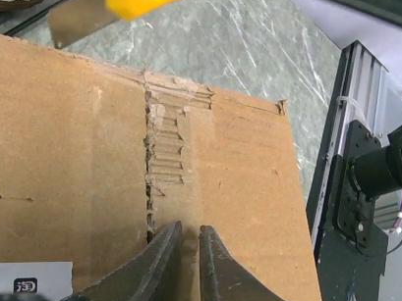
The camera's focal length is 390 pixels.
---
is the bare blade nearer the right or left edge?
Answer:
left
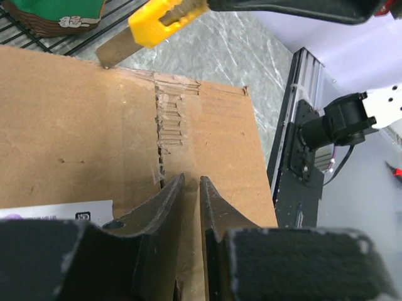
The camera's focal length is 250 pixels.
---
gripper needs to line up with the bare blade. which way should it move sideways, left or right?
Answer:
left
